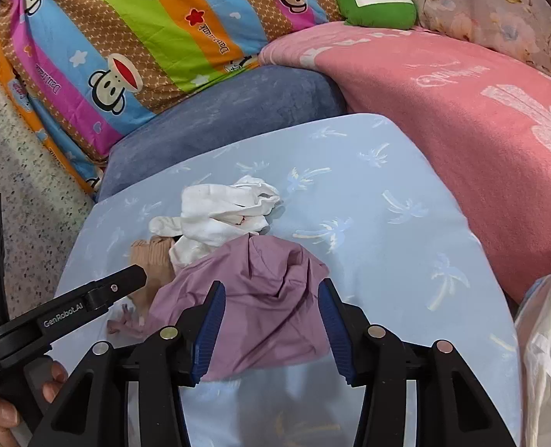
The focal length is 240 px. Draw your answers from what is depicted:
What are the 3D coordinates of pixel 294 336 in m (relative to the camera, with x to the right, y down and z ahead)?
(0.013, 0.077, 0.151)

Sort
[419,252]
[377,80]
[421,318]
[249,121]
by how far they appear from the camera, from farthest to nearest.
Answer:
1. [249,121]
2. [377,80]
3. [419,252]
4. [421,318]

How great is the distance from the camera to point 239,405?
0.468 ft

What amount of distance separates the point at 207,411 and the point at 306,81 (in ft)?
2.22

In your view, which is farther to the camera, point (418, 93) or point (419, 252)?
point (418, 93)

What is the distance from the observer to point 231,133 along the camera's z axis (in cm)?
53.6

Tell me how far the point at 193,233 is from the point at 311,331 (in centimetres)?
12.7

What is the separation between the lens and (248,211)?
229mm

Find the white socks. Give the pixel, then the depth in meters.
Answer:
[219,212], 0.209 meters

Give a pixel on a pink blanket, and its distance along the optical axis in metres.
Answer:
(443, 97), 0.257 metres

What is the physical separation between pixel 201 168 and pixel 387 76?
1.226 ft

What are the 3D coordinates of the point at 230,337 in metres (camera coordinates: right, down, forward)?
(-0.031, 0.078, 0.150)

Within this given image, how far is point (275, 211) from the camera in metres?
0.26

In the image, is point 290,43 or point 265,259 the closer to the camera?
point 265,259

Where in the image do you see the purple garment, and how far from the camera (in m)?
[262, 310], 0.147 m

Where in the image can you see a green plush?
[374,4]

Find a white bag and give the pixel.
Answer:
(548, 356)

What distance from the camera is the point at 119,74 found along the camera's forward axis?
0.56 meters

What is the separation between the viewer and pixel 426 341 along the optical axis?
13.4cm

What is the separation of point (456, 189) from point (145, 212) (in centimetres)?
51.5

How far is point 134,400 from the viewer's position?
0.16 m

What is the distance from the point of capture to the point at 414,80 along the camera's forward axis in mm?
300
